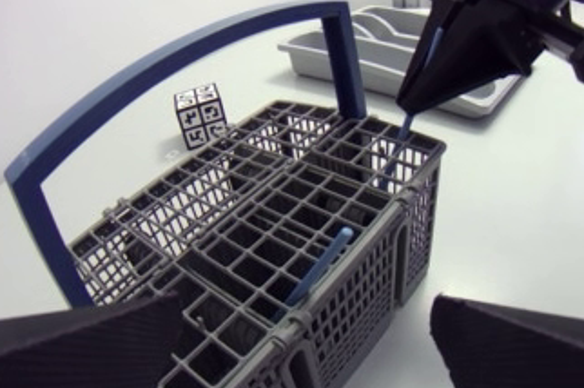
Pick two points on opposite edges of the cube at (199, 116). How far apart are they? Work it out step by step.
Actual size: about 5.8 cm
Endpoints: (180, 123), (223, 109)
Size in the image = sqrt((223 - 180)^2 + (123 - 109)^2) = 45 px
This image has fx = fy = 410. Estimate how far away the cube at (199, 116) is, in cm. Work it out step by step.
Distance from the camera = focal length * actual size / size in the image = 410 * 5.8 / 45 = 52.8 cm
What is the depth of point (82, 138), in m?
0.14
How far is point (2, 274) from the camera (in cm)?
38.3
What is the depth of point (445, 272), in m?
0.32
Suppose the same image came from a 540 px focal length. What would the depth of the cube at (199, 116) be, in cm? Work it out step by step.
Distance from the camera = focal length * actual size / size in the image = 540 * 5.8 / 45 = 69.6 cm
